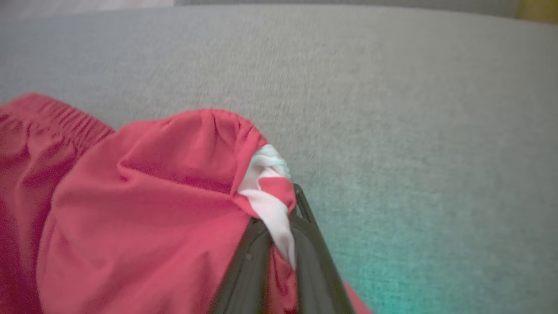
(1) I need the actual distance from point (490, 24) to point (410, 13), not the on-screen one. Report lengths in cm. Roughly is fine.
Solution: Straight line: 7cm.
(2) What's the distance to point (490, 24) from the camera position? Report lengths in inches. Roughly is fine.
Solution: Somewhere near 7in.
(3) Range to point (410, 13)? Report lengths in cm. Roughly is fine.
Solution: I'd estimate 20cm.
